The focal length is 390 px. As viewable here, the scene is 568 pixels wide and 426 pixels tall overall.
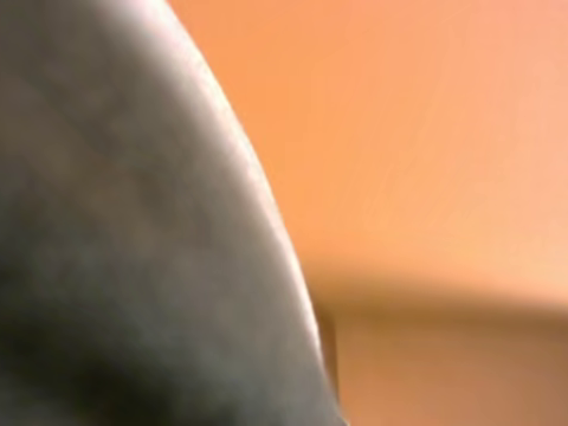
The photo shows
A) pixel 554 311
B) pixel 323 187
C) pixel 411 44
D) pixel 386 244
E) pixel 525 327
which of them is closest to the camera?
pixel 411 44

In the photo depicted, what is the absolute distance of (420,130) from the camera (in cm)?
46.9

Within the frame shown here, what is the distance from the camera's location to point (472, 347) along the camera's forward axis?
103.3 centimetres

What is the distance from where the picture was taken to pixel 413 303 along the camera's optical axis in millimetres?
913

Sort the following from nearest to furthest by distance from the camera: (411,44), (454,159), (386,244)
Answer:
1. (411,44)
2. (454,159)
3. (386,244)

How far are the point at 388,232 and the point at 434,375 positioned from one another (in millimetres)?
573

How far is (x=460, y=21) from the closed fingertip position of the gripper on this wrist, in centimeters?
37.5

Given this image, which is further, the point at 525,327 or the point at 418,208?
the point at 525,327

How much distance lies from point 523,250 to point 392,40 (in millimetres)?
482

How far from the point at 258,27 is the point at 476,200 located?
1.292 ft

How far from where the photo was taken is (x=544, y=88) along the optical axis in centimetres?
40.8

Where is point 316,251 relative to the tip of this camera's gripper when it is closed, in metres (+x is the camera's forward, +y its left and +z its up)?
(0.645, -0.070, -0.039)

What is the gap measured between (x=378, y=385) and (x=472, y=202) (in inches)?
26.37

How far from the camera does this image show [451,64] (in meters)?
0.395

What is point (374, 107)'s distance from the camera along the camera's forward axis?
44.4cm

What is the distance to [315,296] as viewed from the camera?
0.924 metres

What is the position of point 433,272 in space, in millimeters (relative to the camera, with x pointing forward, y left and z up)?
(773, -288, -116)

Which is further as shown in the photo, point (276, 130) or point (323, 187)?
point (323, 187)

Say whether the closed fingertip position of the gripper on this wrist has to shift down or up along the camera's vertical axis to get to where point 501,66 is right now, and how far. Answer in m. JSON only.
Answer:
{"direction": "up", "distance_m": 0.177}

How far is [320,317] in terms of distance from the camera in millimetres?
1053

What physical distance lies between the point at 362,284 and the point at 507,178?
1.301 ft

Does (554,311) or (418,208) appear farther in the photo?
(554,311)

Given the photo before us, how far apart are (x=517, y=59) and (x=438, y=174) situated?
17.6cm

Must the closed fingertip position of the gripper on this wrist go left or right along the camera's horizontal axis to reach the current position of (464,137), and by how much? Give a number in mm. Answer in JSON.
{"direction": "right", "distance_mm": 222}

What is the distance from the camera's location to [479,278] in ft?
2.574

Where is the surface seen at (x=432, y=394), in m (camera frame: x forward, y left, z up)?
(1.012, -0.377, -0.464)

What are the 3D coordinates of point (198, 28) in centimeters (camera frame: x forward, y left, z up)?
(37.4, 8.5, 18.3)
